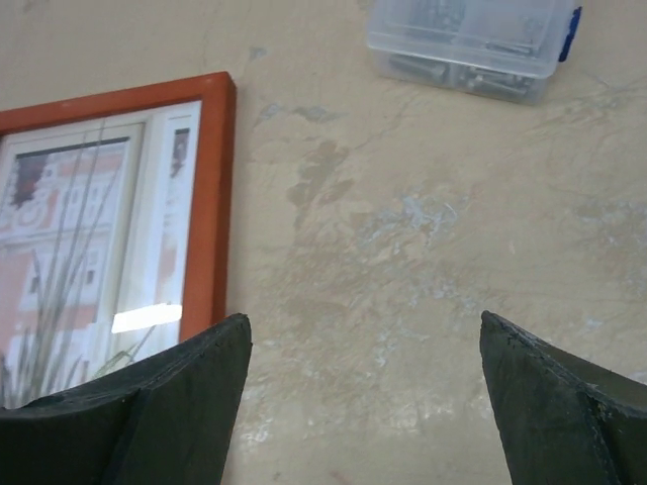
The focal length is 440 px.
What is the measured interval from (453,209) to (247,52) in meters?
0.234

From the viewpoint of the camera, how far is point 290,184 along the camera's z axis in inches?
12.66

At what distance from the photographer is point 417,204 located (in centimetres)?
29.1

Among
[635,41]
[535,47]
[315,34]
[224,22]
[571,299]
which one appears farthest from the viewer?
[224,22]

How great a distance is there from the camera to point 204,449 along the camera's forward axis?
10.8 centimetres

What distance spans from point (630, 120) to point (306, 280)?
24.5 cm

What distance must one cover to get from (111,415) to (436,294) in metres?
0.218

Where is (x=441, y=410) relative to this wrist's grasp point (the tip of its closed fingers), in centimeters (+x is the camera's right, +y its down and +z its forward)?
(5.2, 6.5, 8.9)

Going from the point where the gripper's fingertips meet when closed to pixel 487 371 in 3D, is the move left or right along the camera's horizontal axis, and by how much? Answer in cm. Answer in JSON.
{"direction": "right", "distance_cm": 3.7}

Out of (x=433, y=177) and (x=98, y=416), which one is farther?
(x=433, y=177)

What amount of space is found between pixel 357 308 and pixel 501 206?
4.52 inches

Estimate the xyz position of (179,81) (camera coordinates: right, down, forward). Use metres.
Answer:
(-0.114, -0.129, 0.364)

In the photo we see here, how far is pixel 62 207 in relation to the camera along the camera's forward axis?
1.154 ft

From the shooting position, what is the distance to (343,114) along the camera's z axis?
33.7cm

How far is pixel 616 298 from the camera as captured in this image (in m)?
0.236

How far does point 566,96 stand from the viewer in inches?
11.73

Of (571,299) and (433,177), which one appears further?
(433,177)

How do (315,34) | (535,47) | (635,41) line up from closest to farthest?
(535,47) < (635,41) < (315,34)

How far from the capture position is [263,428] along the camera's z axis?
256 millimetres

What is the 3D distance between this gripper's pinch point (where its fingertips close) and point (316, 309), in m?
0.133

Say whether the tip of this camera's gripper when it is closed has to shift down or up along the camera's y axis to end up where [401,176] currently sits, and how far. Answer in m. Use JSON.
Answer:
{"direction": "up", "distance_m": 0.074}

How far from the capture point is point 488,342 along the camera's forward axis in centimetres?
13.1

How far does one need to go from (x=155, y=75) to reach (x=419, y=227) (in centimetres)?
27.7

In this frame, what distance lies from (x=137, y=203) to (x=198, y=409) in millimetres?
263

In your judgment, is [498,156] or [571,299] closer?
[571,299]

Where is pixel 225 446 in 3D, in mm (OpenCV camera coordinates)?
(-27, 57, 124)

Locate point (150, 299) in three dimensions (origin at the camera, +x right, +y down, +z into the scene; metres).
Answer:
(-0.112, 0.037, 0.298)
